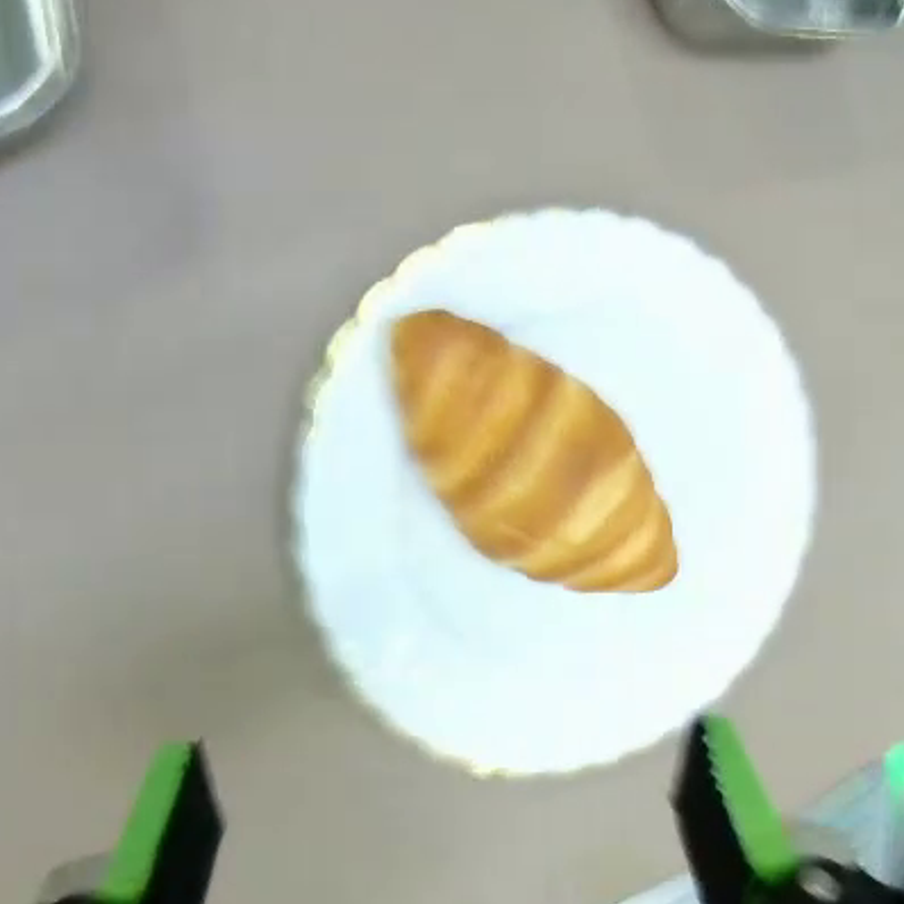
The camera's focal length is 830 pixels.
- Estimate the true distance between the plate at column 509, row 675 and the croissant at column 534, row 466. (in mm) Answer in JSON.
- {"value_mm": 93}
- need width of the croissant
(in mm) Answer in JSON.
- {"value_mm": 66}
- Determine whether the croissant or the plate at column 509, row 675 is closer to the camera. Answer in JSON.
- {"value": "croissant"}
